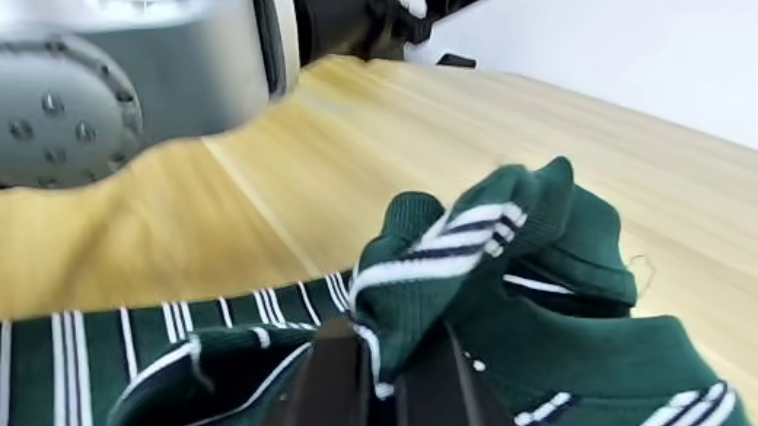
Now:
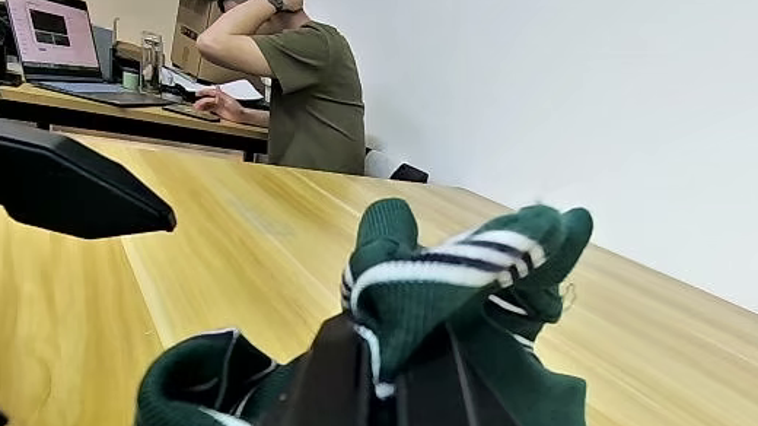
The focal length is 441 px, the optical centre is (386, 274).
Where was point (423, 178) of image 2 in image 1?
[470, 64]
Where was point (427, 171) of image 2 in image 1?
[474, 59]
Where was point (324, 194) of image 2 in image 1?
[373, 78]
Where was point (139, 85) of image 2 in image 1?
out of view
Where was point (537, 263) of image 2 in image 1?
on the gripper
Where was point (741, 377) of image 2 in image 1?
out of view
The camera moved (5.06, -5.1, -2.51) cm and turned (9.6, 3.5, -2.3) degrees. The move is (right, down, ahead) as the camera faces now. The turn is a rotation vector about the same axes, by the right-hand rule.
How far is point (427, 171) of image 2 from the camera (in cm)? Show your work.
Same point in image 1: (474, 59)
Lens distortion: small
With the camera's turn undone = (474, 59) rotated by (-9.6, -3.5, 2.3) degrees = (448, 149)
Parallax in y = 149 - 171 = -22 px
Pixels from centre = 149 - 274 = -125 px
Depth = (focal length · move down - pixels from centre · move ahead) / parallax = (441 · (-5.1) - (-125) · (-2.51)) / (-22) = (-2249.1 - 313.75) / (-22) = -2562.85 / (-22) = 116.5 cm
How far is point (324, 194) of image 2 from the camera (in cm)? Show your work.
Same point in image 1: (373, 78)
Lens distortion: small
With the camera's turn undone = (373, 78) rotated by (-9.6, -3.5, 2.3) degrees = (353, 160)
Parallax in y = 160 - 194 = -34 px
Pixels from centre = 160 - 274 = -114 px
Depth = (focal length · move down - pixels from centre · move ahead) / parallax = (441 · (-5.1) - (-114) · (-2.51)) / (-34) = (-2249.1 - 286.14) / (-34) = -2535.24 / (-34) = 74.6 cm
